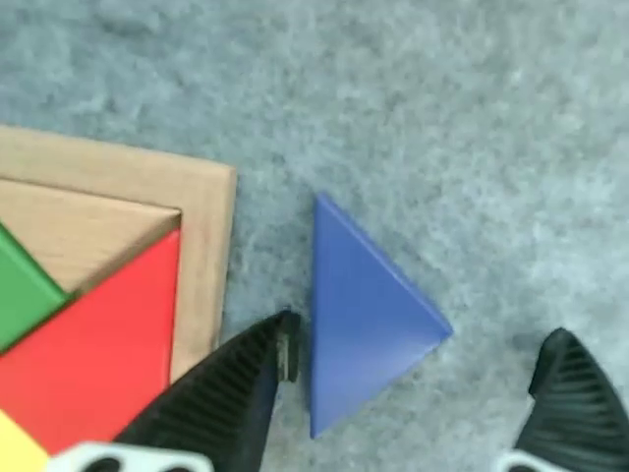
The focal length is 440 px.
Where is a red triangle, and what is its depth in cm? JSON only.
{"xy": [84, 374], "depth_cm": 11.1}
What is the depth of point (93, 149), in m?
0.096
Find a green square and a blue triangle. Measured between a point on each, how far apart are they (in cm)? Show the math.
Green square: pixel (31, 295), depth ~ 10.4 cm
Blue triangle: pixel (376, 326), depth ~ 10.5 cm
Offset in the image plane ~ 8.1 cm
Depth offset = 10.5 - 10.4 = 0.1 cm
Total distance = sqrt(offset in the image plane**2 + depth offset**2) = sqrt(8.1**2 + 0.1**2) = 8.1 cm
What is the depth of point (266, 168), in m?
0.104
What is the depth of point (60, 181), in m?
0.098
